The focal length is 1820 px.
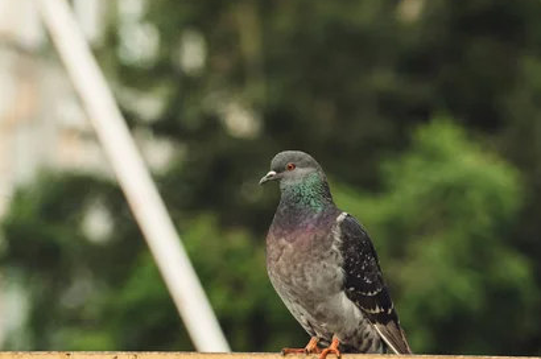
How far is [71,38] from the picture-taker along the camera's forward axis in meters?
17.1

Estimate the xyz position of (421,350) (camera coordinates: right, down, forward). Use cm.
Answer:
(147, 166, 1762)

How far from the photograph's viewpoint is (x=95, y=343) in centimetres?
1845

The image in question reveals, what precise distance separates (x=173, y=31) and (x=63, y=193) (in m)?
2.47

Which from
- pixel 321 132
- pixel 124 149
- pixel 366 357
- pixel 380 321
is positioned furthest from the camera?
pixel 321 132

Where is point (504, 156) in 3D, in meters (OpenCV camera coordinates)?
(2.85, -0.28, 22.09)

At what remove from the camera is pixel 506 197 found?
743 inches

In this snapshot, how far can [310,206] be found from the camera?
7024 millimetres

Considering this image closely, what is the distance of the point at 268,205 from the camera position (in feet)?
70.9

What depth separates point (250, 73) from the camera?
22395 mm

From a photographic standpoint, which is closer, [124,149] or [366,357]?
[366,357]

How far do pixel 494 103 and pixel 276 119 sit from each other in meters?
3.14

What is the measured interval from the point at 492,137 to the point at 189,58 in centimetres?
421

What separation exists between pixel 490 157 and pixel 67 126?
9.28 metres

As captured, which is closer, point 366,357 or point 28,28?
point 366,357

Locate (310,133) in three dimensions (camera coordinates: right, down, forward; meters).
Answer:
(0.48, -0.55, 21.87)

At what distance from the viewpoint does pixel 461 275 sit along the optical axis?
61.0 ft

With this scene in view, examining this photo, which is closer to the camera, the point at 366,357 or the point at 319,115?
the point at 366,357

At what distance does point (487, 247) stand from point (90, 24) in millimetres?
11032

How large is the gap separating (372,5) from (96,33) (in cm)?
421

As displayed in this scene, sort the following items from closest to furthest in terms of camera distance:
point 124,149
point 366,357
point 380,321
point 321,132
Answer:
point 366,357 < point 380,321 < point 124,149 < point 321,132

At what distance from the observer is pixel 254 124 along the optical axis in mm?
22464

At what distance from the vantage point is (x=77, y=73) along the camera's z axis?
54.3 feet
